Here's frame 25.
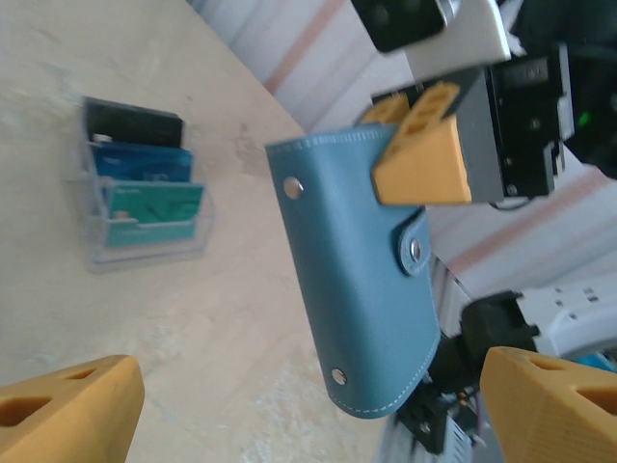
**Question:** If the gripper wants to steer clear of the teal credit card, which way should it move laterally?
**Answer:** right

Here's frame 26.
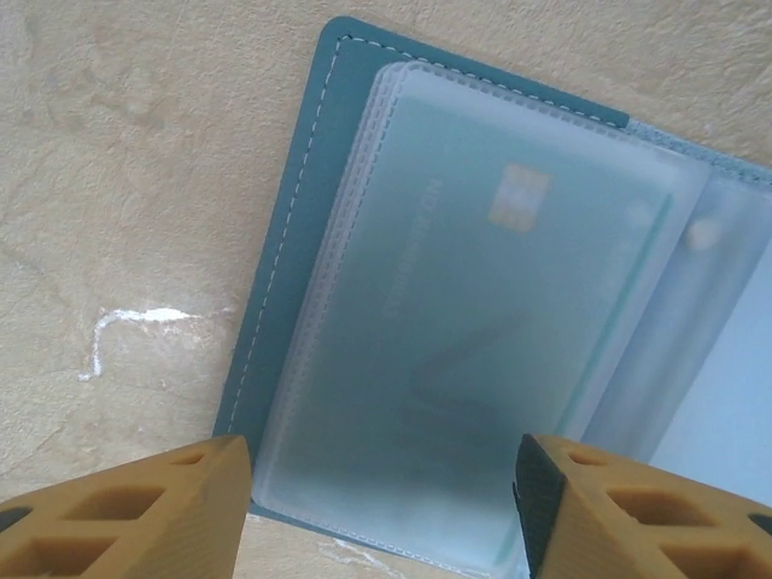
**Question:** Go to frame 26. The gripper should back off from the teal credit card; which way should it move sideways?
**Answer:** left

